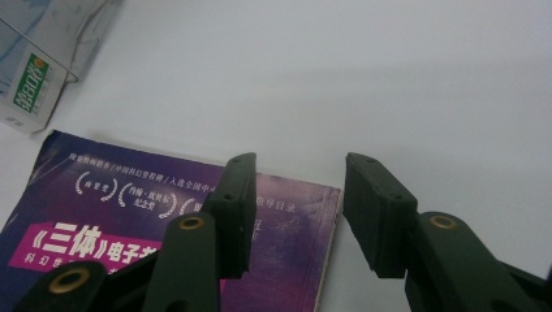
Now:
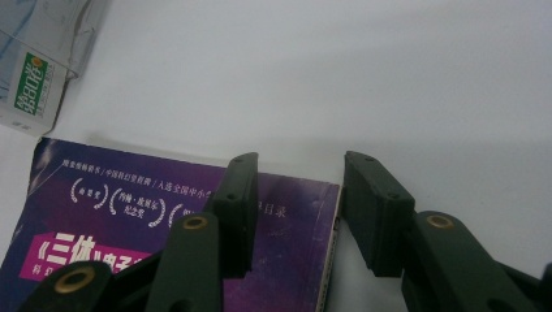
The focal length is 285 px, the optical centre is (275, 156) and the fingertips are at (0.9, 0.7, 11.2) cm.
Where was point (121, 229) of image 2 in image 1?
[130, 220]
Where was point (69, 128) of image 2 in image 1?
[65, 128]
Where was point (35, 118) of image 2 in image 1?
[30, 116]
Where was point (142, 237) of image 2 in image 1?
[152, 227]
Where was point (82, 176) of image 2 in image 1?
[90, 170]
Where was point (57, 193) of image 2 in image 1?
[61, 184]
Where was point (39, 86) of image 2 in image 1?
[38, 86]
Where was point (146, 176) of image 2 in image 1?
[157, 172]
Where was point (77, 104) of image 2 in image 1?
[75, 106]
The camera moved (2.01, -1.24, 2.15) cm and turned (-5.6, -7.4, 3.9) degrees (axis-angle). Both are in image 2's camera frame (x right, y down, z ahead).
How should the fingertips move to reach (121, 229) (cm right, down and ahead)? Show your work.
In image 1: (130, 220)
Lens distortion: small
Corrected for the turn = (130, 220) rotated by (5.6, 7.4, -3.9) degrees = (179, 196)
Shift in x = 179 - 121 = 58 px
Pixels from centre = 179 - 275 = -96 px
Depth = (focal length * move right - pixels from centre * move ahead) / shift = (285 * 2.01 - (-96) * 2.15) / 58 = (572.85 - (-206.4)) / 58 = 779.25 / 58 = 13.4 cm
Right of the camera = (x - centre x) * depth / focal length = (121 - 275) * 13.4 / 285 = -7.2 cm
Down from the camera = (y - centre y) * depth / focal length = (229 - 156) * 13.4 / 285 = 3.4 cm
From the fingertips = (right, down, depth) - fingertips = (-7.2, 3.4, 13.4) - (0.9, 0.7, 11.2) = (-8.1, 2.7, 2.2) cm
Between the fingers? no
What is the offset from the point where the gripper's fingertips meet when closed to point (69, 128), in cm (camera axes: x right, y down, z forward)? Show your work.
In image 1: (65, 128)
Lens distortion: small
Corrected for the turn = (65, 128) rotated by (5.6, 7.4, -3.9) degrees = (113, 115)
Shift in x = 113 - 69 = 44 px
Pixels from centre = 113 - 275 = -162 px
Depth = (focal length * move right - pixels from centre * move ahead) / shift = (285 * 2.01 - (-162) * 2.15) / 44 = (572.85 - (-348.3)) / 44 = 921.15 / 44 = 20.9 cm
Right of the camera ≈ -15.3 cm
Down from the camera ≈ -2.1 cm
From the fingertips = (right, down, depth) - fingertips = (-15.3, -2.1, 20.9) - (0.9, 0.7, 11.2) = (-16.2, -2.8, 9.7) cm
Between the fingers? no
